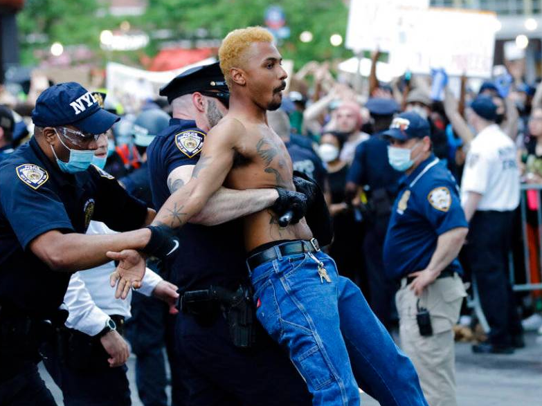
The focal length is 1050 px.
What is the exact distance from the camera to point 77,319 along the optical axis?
17.2 feet

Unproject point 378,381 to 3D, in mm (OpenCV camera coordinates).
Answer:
(475, 791, 4687)

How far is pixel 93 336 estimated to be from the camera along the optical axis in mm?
5310

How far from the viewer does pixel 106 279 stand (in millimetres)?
5925

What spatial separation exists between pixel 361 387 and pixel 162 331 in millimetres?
2675

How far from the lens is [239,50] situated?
4517mm

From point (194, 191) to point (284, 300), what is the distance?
0.59m

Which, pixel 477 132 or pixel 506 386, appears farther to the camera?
pixel 477 132

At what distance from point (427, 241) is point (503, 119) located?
11.9 feet

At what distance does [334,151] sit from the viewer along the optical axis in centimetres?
1044

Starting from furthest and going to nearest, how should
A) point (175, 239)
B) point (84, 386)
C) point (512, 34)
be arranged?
point (512, 34), point (84, 386), point (175, 239)

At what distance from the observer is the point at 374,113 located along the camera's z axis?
33.3ft

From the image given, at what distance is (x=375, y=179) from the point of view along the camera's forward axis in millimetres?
9728

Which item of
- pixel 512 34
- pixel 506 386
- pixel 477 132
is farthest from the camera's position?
pixel 512 34

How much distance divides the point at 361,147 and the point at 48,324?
539cm

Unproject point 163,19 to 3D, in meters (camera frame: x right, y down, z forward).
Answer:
(-4.49, -7.71, 44.03)

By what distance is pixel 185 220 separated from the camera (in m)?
4.30

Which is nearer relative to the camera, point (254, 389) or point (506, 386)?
point (254, 389)

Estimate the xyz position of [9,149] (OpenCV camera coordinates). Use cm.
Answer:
(-196, -40, 787)

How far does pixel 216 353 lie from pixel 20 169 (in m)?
1.15

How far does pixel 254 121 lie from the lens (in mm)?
4563

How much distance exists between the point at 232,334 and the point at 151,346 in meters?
2.90

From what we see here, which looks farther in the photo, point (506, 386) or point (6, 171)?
point (506, 386)
